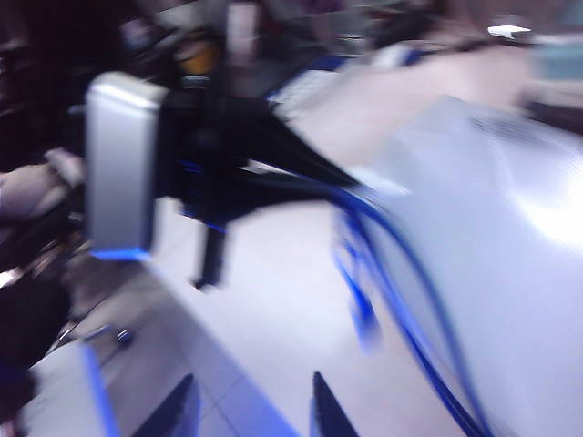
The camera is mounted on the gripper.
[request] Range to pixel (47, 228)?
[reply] 1572 millimetres
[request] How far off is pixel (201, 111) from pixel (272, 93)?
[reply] 642 millimetres
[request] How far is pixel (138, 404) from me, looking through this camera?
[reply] 1418 millimetres
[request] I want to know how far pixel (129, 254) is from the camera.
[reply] 178 millimetres
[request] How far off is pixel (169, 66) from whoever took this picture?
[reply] 1113 millimetres
